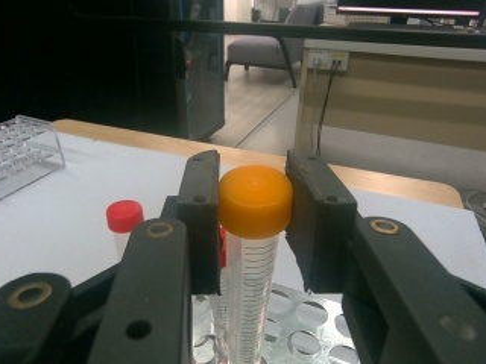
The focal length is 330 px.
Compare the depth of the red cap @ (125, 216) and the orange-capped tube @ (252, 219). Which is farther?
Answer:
The red cap
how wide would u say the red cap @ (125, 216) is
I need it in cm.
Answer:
2.1 cm
